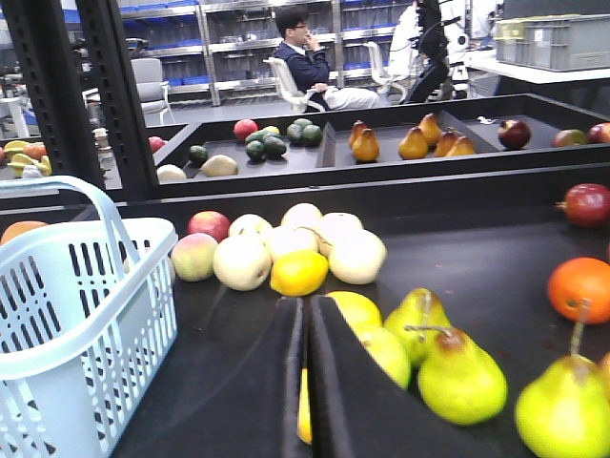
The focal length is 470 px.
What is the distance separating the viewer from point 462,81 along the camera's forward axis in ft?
7.485

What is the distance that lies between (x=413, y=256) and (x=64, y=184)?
1.723 feet

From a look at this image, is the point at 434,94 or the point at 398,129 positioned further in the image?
the point at 434,94

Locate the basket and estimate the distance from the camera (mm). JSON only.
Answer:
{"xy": [76, 306], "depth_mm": 625}

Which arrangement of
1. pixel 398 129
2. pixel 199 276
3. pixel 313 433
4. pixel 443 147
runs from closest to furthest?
pixel 313 433
pixel 199 276
pixel 443 147
pixel 398 129

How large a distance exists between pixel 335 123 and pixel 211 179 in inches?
29.57

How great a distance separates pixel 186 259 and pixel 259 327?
0.594 feet

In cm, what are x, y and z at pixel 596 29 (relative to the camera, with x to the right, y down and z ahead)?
(122.6, -77.0, 196.9)

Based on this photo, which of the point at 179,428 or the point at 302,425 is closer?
the point at 179,428

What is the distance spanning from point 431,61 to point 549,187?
5.917 ft

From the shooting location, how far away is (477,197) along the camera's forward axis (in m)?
0.897

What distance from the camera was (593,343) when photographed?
52.2 cm

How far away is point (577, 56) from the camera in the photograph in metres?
2.012

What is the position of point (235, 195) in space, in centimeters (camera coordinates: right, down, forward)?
(-12.7, -3.7, 91.7)

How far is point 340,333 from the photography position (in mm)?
97

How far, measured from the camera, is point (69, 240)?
0.600m

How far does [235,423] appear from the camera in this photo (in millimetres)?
66

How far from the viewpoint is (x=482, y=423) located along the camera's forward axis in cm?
43.8
